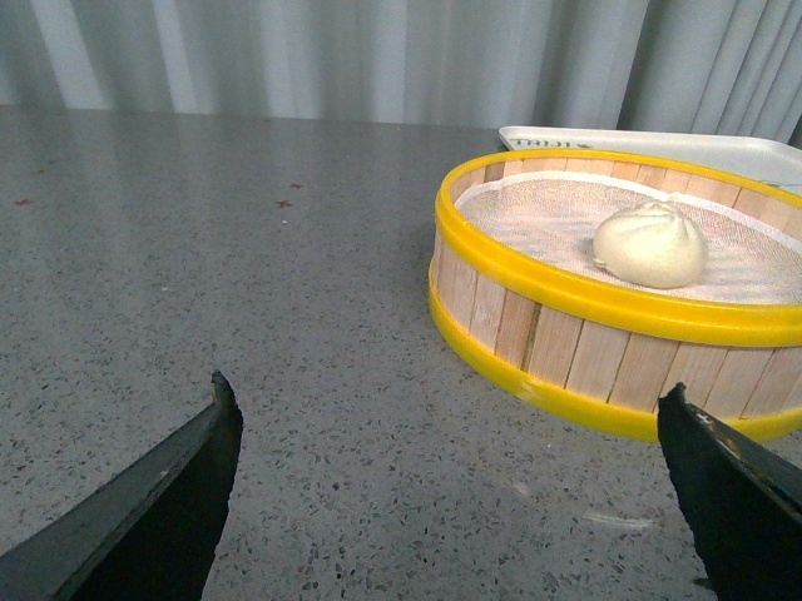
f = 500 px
(1) Tell me the along-axis distance from the gripper's tips to the creamy-white bun. Answer in a sentence.
Solution: In the gripper's forward direction, the gap from the tips to the creamy-white bun measures 16.0 cm.
(2) How far away from the fingertips is the yellow-rimmed wooden steamer basket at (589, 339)? Answer in a sentence.
Solution: The gap from the gripper tips to the yellow-rimmed wooden steamer basket is around 11.6 cm.
(3) Is the creamy-white bun on the gripper's right or left side? Answer in a sentence.
Solution: The creamy-white bun is positioned to the gripper's right.
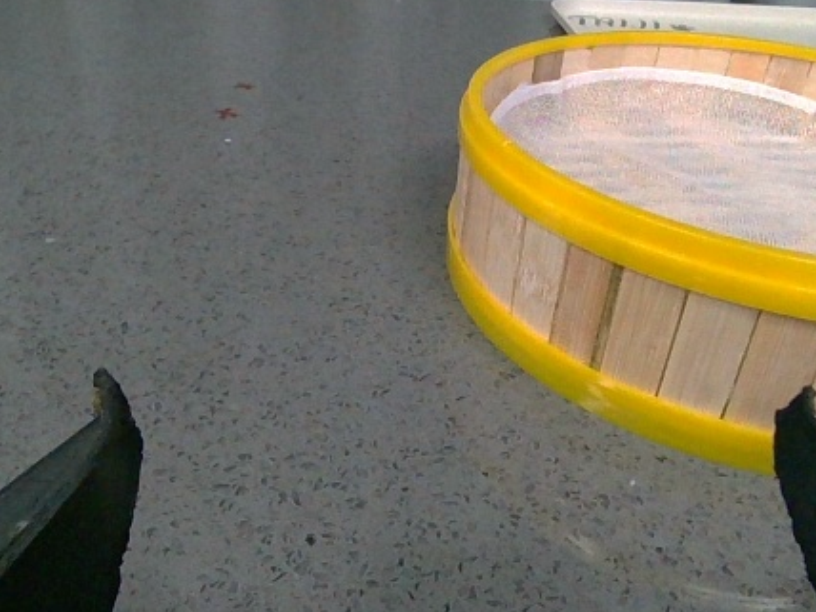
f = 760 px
(4) Tell me the along-axis distance from the gripper's tips to the steamer basket at (727, 243). Answer in a sentence.
Solution: In the gripper's forward direction, the gap from the tips to the steamer basket at (727, 243) measures 8.7 cm.
(5) Is the steamer basket at (727, 243) on the gripper's right or left side? Answer in a sentence.
Solution: The steamer basket at (727, 243) is positioned to the gripper's right.
